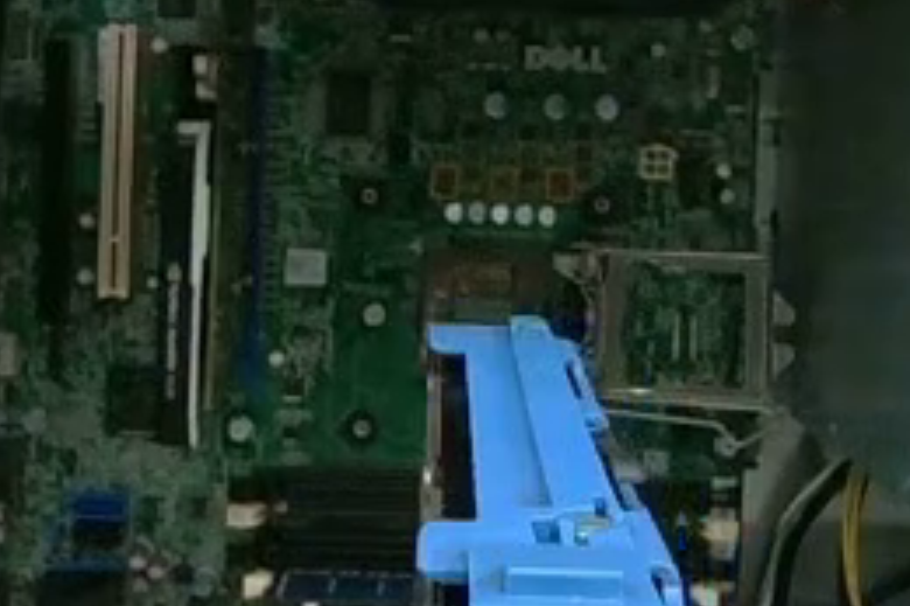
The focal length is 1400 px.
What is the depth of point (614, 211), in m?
0.445
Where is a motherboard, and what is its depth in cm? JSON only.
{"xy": [271, 166], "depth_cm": 44.5}
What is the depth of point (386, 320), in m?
0.446
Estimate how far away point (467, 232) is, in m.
0.445
